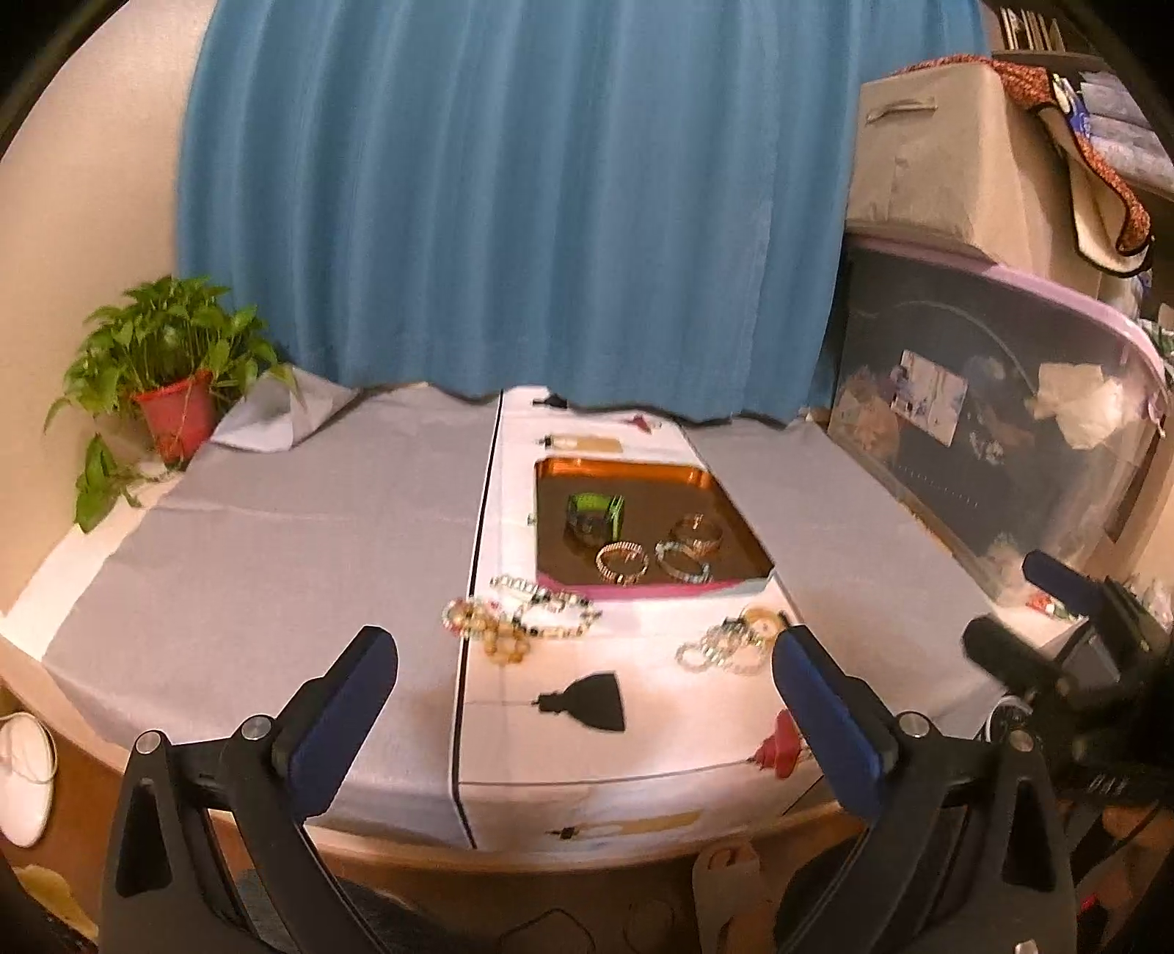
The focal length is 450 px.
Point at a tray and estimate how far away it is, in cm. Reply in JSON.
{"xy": [658, 494], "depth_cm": 59.9}
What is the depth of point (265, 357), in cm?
53.2
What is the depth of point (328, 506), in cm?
49.0
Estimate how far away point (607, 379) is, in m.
0.757
